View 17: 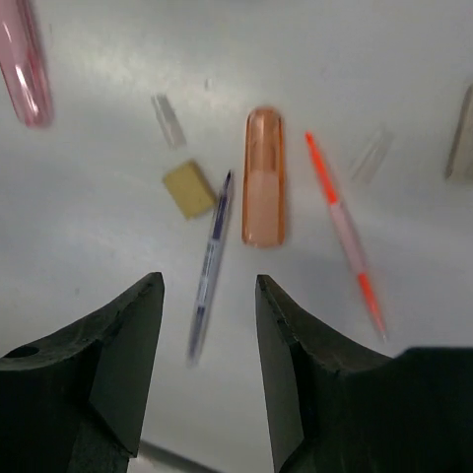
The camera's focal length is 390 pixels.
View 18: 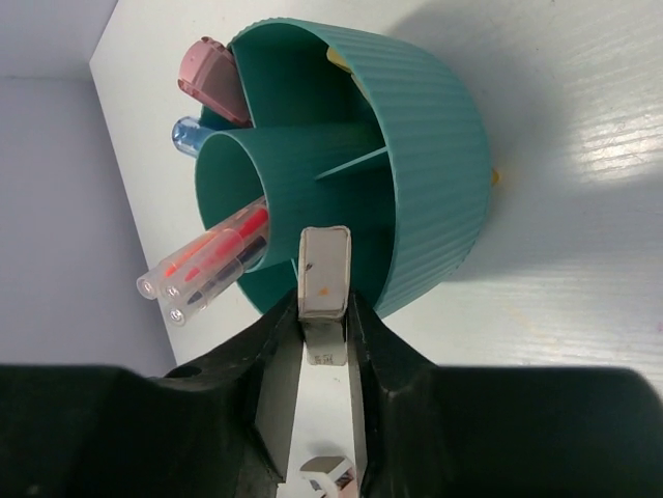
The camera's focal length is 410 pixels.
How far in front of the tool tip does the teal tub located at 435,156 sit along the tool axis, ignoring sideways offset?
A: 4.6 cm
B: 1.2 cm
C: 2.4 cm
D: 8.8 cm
A
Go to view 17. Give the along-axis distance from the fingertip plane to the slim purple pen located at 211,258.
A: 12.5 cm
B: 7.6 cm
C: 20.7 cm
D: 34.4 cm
B
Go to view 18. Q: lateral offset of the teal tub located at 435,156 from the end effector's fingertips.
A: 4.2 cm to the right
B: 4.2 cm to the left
A
